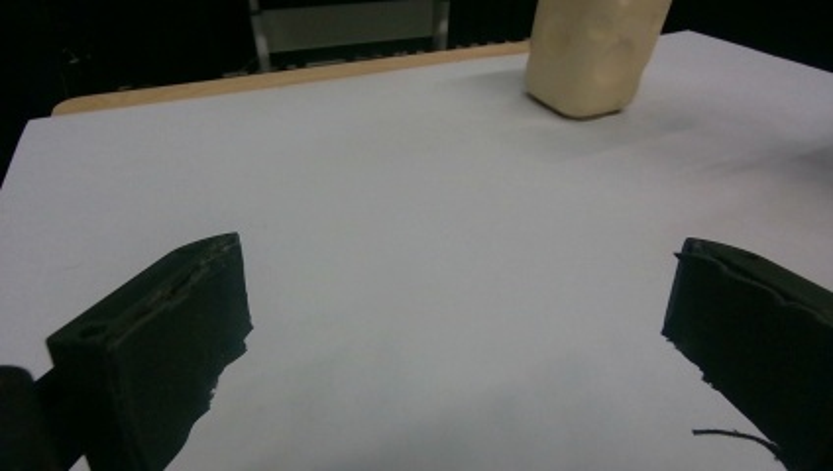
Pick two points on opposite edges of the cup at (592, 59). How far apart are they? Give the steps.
Real span ≈ 9.9 cm
Edge pixels: (529, 59), (649, 59)
Span in the image = 649 − 529 = 120 px
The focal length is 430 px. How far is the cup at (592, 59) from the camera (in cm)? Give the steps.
Depth = focal length × real span ÷ span in the image = 430 × 9.9 ÷ 120 = 35.5 cm
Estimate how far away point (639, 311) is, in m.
0.21
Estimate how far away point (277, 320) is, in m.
0.20
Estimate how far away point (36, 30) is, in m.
1.07
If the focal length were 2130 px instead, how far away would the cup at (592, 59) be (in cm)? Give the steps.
Depth = focal length × real span ÷ span in the image = 2130 × 9.9 ÷ 120 = 175.7 cm
